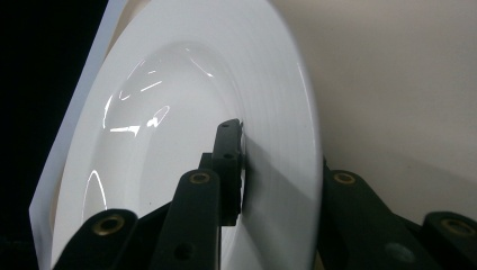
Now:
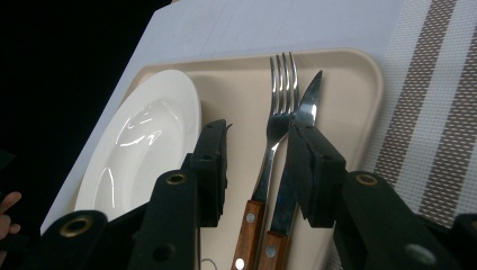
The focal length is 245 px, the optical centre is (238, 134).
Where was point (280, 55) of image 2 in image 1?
out of view
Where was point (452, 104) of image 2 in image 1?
out of view
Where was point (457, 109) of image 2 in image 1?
out of view
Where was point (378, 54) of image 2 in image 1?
out of view
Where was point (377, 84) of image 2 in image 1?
out of view
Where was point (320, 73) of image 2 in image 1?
out of view
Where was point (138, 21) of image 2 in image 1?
out of view
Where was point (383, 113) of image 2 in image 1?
out of view
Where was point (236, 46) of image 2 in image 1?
out of view
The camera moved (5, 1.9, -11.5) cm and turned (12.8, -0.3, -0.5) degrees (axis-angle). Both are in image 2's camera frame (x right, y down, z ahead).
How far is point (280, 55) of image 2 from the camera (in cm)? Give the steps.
In image 1: out of view, so can't triangulate
Depth by eye ~ 18.5 cm
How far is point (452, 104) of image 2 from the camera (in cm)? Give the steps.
In image 1: out of view, so can't triangulate
Depth by eye ~ 11.3 cm
